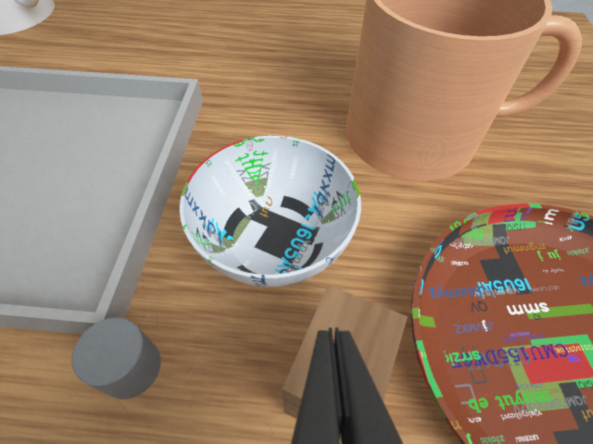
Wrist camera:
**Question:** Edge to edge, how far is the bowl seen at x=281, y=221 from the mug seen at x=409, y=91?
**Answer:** 4.3 centimetres.

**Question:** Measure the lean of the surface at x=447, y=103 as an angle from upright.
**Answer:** 0°.

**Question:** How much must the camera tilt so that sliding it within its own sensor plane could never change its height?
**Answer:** 35°.

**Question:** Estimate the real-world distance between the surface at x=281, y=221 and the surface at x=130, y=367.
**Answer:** 10.4 centimetres.

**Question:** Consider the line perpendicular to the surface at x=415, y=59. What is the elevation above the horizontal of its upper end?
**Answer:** 0°.

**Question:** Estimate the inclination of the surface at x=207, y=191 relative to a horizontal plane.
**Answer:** 69°.

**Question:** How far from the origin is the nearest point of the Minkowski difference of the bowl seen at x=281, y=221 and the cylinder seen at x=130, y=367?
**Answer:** 3.7 centimetres.

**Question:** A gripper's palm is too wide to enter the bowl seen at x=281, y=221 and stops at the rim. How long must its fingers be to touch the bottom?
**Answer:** 3.7 centimetres.

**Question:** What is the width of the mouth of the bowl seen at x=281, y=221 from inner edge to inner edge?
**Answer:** 8.0 centimetres.

